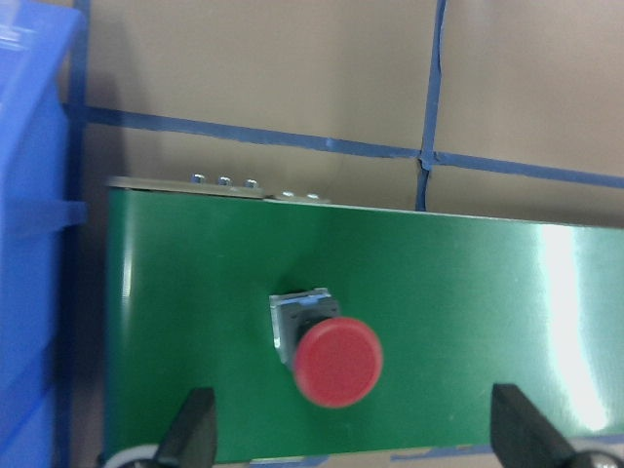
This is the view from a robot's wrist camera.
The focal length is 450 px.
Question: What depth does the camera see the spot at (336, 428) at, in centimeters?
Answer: 26.5 cm

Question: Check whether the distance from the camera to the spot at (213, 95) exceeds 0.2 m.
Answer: yes

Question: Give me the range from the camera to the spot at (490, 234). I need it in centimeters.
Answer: 29.0 cm

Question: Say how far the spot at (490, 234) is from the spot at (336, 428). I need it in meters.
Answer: 0.153 m

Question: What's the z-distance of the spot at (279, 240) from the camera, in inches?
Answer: 9.8 in

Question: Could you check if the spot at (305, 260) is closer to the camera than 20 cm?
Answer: no

